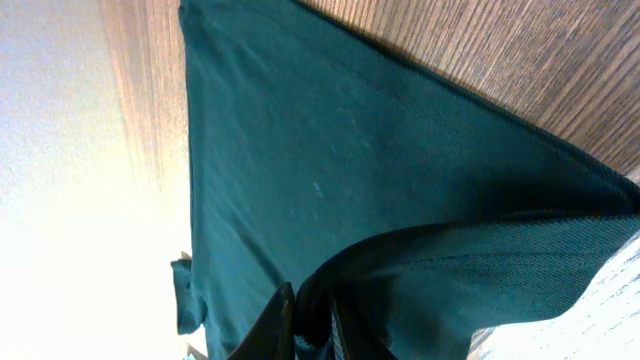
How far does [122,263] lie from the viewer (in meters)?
0.62

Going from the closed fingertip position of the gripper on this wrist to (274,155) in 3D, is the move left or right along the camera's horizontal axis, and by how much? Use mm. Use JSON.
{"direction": "left", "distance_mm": 32}

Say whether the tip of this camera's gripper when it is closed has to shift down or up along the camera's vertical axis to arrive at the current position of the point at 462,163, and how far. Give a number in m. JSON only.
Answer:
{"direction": "up", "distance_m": 0.042}

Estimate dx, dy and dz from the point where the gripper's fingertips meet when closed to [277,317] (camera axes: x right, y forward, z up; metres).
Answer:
(-0.008, -0.025, 0.005)

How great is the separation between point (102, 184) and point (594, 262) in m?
0.59

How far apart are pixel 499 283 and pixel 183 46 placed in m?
0.29

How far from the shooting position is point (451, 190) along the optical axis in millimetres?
154

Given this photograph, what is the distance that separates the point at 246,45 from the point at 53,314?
2.058 feet

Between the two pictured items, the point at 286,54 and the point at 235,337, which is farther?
the point at 235,337

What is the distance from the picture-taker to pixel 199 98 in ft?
0.96

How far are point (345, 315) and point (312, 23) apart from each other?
15.7 centimetres

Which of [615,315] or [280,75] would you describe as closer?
[615,315]

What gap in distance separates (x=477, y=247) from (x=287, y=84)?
0.14 meters

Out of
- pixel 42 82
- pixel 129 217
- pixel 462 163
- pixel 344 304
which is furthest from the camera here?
pixel 129 217

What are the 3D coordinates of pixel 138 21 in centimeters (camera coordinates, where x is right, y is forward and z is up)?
(-18.4, 33.2, 16.3)

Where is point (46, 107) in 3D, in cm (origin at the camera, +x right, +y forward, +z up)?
(-33.8, 40.1, 8.9)

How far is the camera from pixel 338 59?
0.17 meters

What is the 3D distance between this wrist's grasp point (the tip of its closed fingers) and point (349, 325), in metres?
0.03

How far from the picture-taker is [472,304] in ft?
0.52

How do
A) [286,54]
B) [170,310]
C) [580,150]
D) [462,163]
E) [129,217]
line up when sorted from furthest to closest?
[170,310] > [129,217] > [286,54] > [462,163] > [580,150]

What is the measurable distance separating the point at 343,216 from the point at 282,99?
88mm

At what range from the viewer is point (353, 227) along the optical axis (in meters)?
0.21

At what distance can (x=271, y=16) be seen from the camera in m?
0.20

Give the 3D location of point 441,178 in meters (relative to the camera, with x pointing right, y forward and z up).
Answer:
(0.060, 0.155, 0.000)

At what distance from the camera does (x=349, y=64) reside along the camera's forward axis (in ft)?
0.56

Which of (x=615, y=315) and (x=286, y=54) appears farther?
(x=286, y=54)

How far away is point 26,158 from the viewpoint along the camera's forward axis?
1.357 feet
